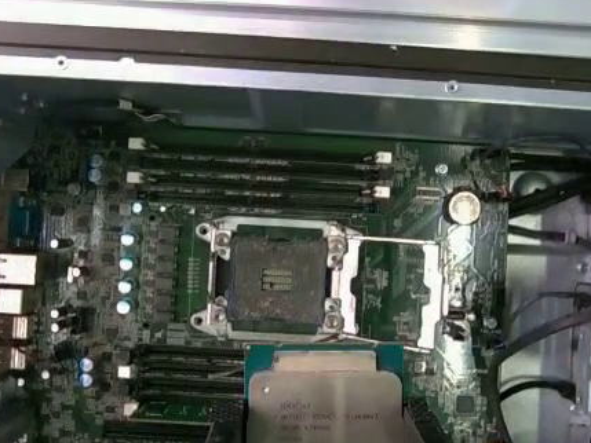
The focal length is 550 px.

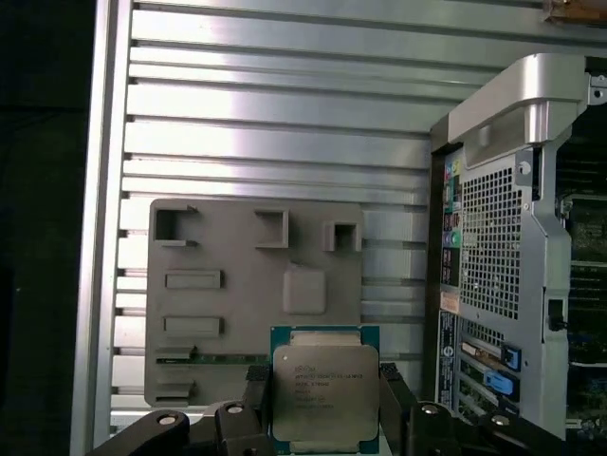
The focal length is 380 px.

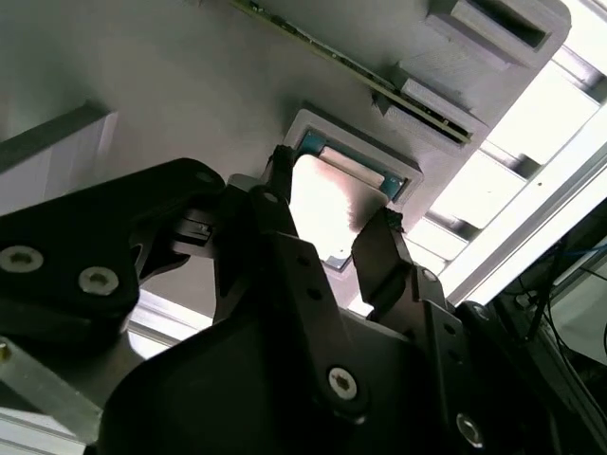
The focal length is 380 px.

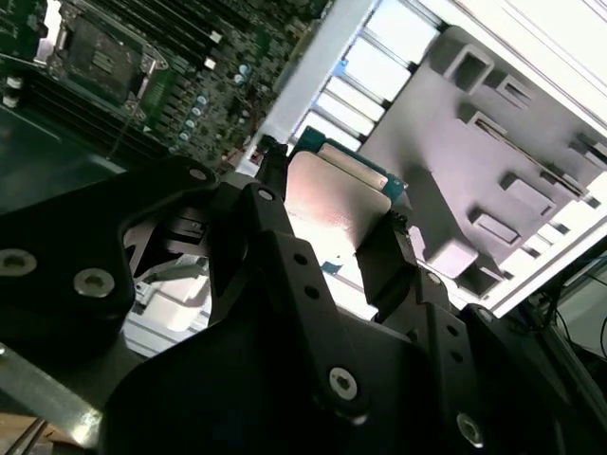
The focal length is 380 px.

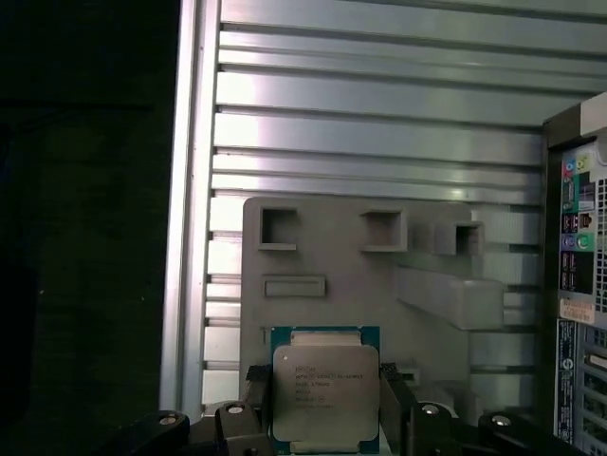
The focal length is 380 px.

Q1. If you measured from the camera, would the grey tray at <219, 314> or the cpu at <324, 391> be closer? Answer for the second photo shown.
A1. cpu

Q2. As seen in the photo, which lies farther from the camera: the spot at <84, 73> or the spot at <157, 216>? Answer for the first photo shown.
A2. spot at <157, 216>

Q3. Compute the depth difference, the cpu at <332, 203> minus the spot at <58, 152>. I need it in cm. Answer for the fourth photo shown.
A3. -21.6

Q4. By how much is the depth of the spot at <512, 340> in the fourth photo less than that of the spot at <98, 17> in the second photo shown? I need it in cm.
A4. 28.9

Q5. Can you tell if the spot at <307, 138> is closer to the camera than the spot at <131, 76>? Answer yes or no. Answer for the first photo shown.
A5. no

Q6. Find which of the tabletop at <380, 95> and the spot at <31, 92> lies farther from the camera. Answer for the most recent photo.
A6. spot at <31, 92>

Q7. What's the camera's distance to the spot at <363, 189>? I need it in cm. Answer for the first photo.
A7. 33.8

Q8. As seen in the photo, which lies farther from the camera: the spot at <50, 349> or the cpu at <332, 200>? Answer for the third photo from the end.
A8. cpu at <332, 200>

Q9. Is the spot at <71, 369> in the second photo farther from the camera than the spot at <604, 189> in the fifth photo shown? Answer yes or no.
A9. yes

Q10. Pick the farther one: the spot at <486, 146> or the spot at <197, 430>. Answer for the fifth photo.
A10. spot at <486, 146>

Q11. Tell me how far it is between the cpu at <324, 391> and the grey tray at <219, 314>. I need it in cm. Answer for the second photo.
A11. 25.1

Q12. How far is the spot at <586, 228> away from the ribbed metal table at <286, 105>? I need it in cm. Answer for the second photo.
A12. 34.4

